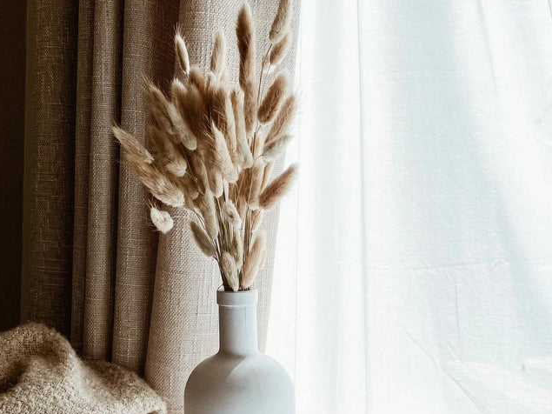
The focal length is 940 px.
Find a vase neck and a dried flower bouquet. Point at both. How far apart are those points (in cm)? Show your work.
Vase neck: at (237, 323), depth ≈ 78.8 cm
Dried flower bouquet: at (220, 147), depth ≈ 72.1 cm
Gap in the image plane ≈ 13.8 cm
Depth gap = 78.8 - 72.1 = 6.7 cm
Straight-line distance = √(gap in the image plane² + depth gap²) = √(13.8² + 6.7²) = 15.3 cm
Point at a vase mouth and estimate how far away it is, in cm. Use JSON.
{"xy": [237, 297], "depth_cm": 77.8}
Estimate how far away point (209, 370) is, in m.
0.784
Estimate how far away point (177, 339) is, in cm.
99.2
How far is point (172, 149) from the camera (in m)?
0.752
